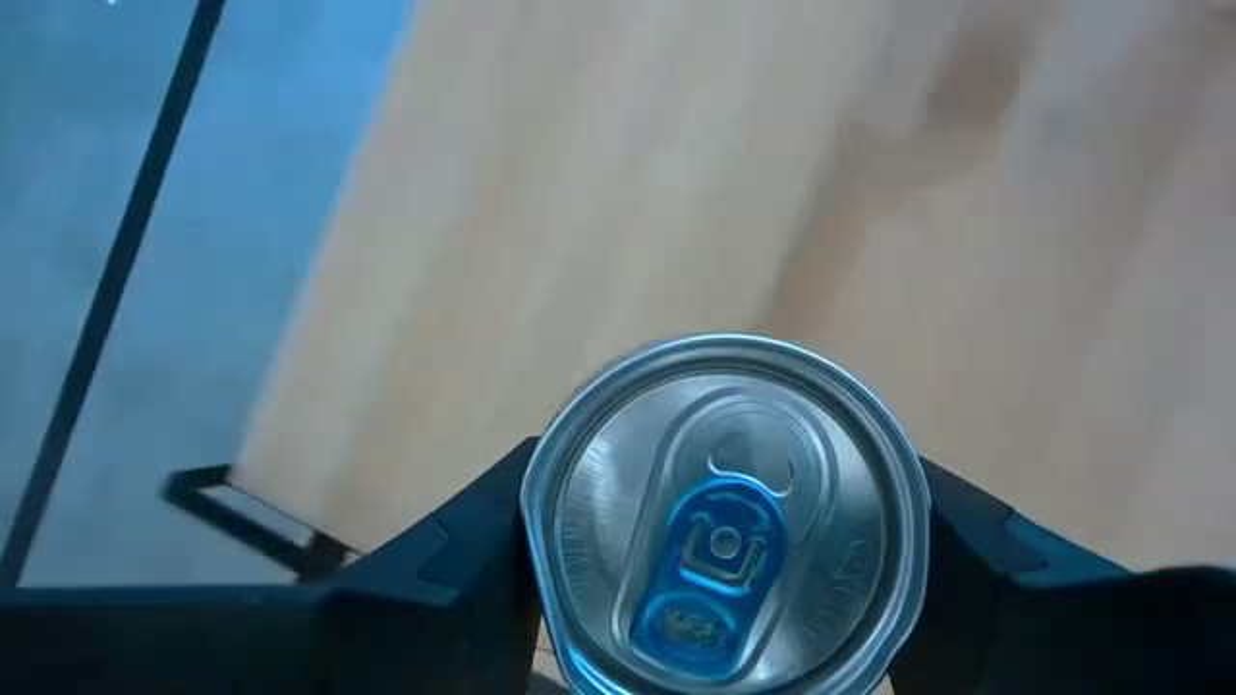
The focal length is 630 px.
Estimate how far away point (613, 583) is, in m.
0.07
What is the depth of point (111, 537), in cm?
142.8
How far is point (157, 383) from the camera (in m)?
1.43
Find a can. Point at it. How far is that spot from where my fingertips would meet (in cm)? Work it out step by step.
Where the fingertips would meet: at (681, 463), depth ≈ 11.0 cm
Can: at (723, 495), depth ≈ 7.3 cm
Forward = object depth - fingertip depth = 7.3 - 11.0 = -3.7 cm
Right of the fingertips ≈ 0.1 cm
Down from the fingertips ≈ -0.3 cm
Total distance = sqrt(forward^2 + right^2 + down^2) = sqrt((-3.7)^2 + 0.1^2 + (-0.3)^2) = 3.7 cm
